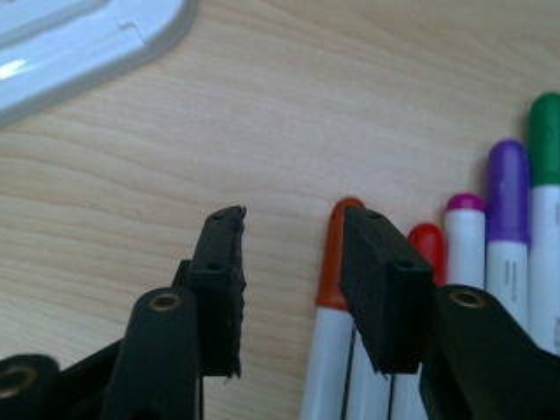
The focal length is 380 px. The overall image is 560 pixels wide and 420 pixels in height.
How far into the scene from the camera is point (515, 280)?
0.149 metres

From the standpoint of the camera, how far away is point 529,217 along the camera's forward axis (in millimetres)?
161

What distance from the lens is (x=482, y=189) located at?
0.177 m

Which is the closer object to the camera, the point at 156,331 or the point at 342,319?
the point at 156,331

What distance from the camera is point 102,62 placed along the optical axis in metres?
0.185

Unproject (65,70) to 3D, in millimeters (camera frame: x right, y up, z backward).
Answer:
(-107, 70, -184)

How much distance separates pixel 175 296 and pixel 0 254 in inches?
5.69

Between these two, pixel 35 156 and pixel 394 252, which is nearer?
pixel 394 252

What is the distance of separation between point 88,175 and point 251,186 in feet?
0.256

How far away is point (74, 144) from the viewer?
181 mm

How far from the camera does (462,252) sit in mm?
155

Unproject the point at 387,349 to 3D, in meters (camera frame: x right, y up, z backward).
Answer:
(0.021, -0.027, -0.074)

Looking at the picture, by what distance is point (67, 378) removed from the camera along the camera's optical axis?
5.7cm

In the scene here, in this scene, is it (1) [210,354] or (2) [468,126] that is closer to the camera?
(1) [210,354]

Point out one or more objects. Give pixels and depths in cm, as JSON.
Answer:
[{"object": "lid", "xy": [39, 53], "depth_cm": 18.8}]

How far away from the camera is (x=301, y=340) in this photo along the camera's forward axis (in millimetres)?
157

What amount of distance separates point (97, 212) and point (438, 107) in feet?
0.558

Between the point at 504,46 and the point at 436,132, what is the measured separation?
0.063 meters
